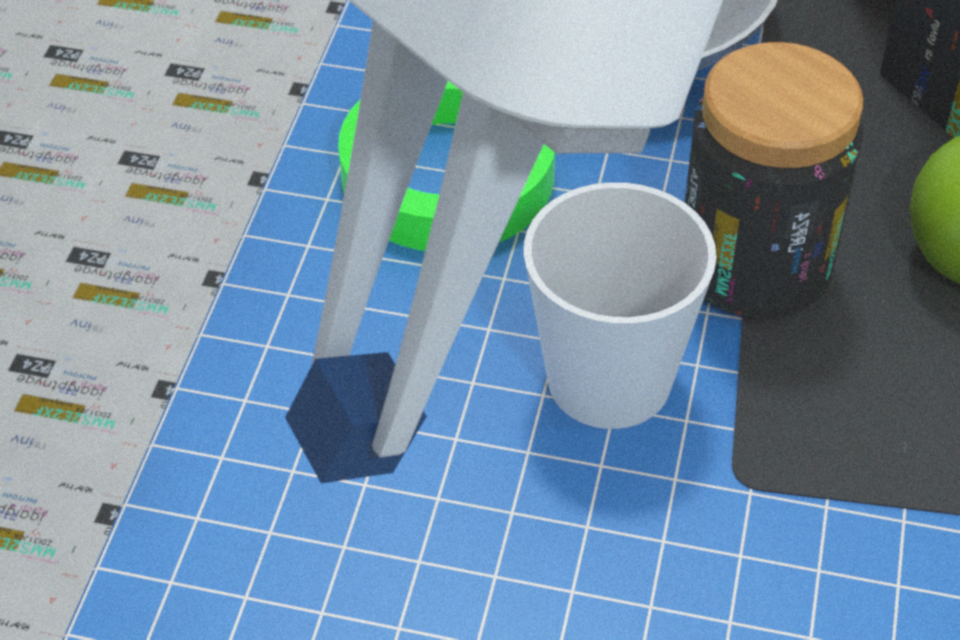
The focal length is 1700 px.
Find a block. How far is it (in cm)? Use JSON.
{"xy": [344, 416], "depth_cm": 39.0}
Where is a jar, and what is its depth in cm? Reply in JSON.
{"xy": [774, 174], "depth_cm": 72.1}
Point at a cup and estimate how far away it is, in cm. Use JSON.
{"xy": [616, 276], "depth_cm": 76.4}
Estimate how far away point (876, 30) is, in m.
0.928
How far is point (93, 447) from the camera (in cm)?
175.7
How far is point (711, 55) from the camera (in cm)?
85.9
